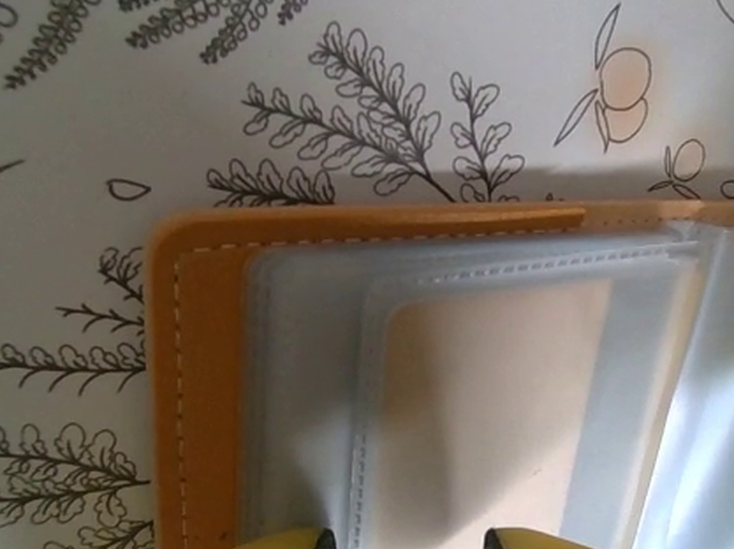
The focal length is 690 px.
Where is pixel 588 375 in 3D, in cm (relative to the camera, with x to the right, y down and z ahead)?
(3.5, 1.6, 10.6)

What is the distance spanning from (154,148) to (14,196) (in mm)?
15

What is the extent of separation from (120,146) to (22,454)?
0.038 metres

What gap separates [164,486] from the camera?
0.290 ft

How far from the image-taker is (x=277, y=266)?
0.080 metres

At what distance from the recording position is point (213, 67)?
0.075m

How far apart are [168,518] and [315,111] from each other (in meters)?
0.056

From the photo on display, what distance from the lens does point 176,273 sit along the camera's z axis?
7.9 centimetres

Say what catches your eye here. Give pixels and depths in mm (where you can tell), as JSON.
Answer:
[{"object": "clear pocket page", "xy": [497, 395]}, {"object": "open card holder", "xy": [199, 395], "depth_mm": 84}]

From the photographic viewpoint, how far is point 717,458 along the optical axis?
0.427ft

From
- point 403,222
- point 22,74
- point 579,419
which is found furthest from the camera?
point 579,419

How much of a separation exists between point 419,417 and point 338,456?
0.012 m

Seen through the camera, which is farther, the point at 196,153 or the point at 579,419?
the point at 579,419

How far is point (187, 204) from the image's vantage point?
7.9 cm

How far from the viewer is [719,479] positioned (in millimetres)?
133

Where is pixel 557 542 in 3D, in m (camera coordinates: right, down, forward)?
(0.023, 0.032, 0.080)

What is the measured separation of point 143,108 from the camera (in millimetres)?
74

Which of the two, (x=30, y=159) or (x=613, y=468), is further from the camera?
(x=613, y=468)
